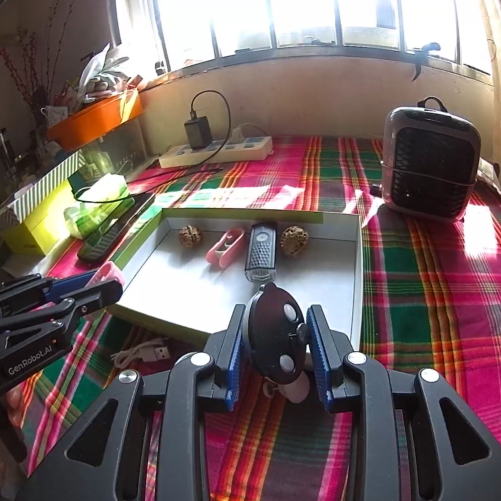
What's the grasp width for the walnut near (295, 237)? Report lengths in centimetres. 2.8 cm.
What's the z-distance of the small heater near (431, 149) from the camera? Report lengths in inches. 8.1 in.
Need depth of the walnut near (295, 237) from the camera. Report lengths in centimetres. 22.9 cm.
